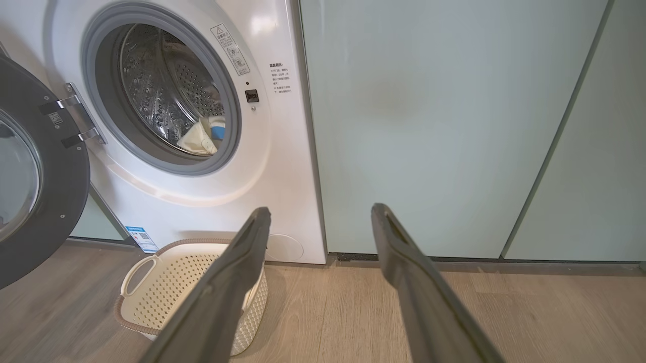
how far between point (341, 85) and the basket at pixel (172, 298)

25.8 inches

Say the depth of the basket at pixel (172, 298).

24.6 inches

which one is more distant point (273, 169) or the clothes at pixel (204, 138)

The clothes at pixel (204, 138)

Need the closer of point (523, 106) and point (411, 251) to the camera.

Point (411, 251)

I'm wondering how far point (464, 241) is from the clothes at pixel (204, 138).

26.8 inches

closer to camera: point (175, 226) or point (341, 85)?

Point (341, 85)

